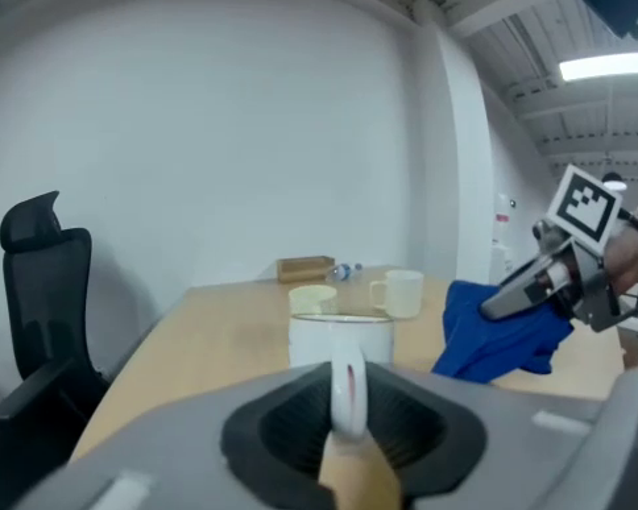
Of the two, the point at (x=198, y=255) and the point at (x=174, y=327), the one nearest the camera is the point at (x=174, y=327).
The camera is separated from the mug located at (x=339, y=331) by 4 in.
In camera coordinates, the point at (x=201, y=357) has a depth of 11 in.
